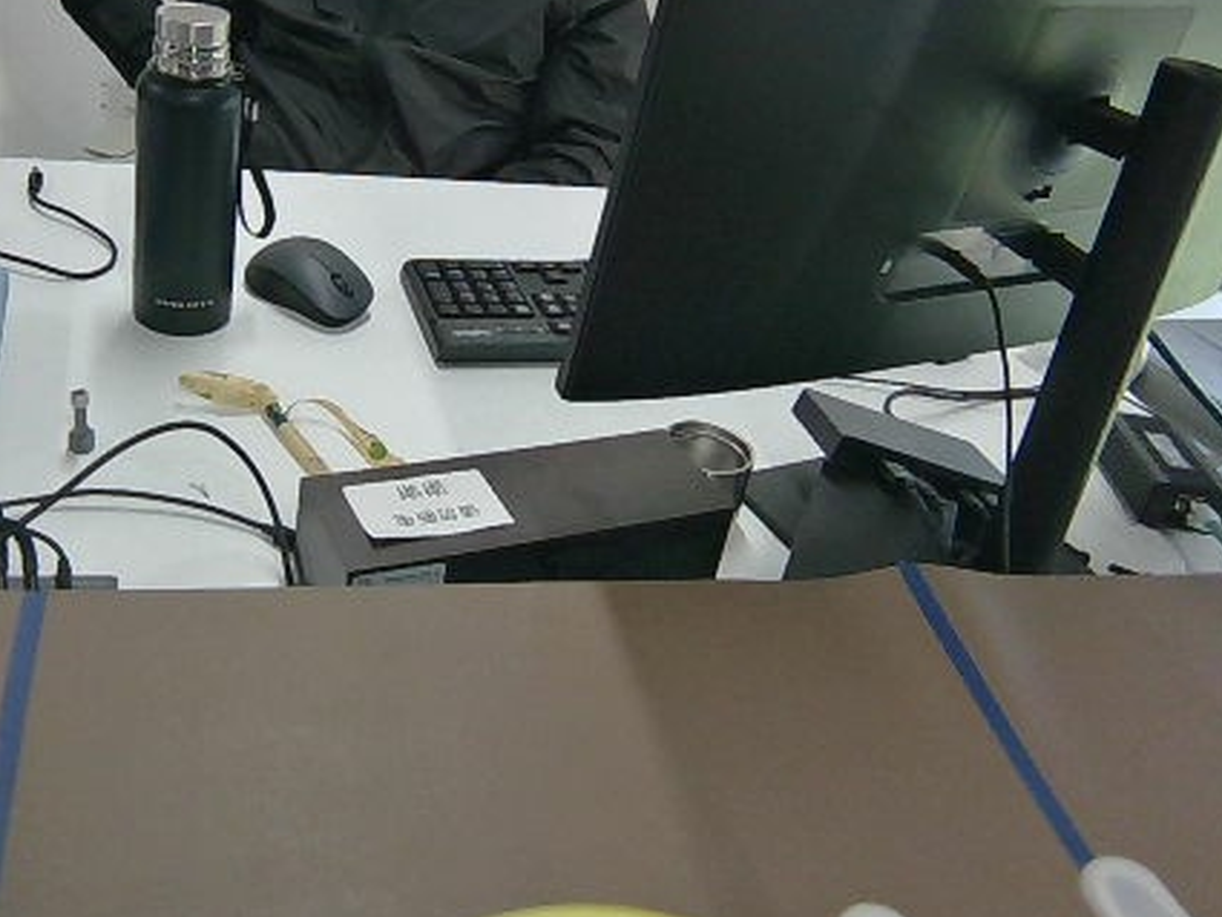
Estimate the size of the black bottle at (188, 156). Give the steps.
Physical size ≈ 22.7 cm
Edge pixels: (185, 332), (191, 4)
Apparent size = √((191 − 185)² + (332 − 4)²) = 328 px
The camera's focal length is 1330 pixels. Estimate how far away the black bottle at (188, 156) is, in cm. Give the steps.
Depth = focal length × physical size / apparent size = 1330 × 22.7 / 328 = 92.0 cm
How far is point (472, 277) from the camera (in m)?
1.039
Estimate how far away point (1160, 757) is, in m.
0.553
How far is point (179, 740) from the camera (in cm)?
49.3
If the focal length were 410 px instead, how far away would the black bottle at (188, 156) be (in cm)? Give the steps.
Depth = focal length × physical size / apparent size = 410 × 22.7 / 328 = 28.4 cm
